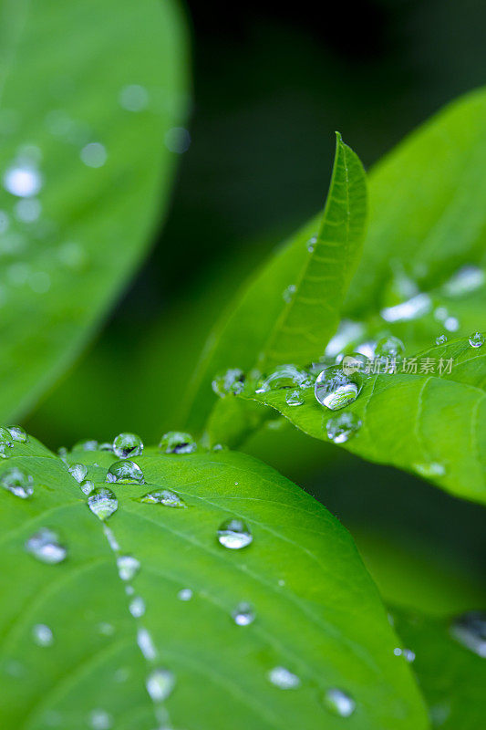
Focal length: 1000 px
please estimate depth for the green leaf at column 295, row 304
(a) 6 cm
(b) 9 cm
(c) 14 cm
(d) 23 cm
(b) 9 cm
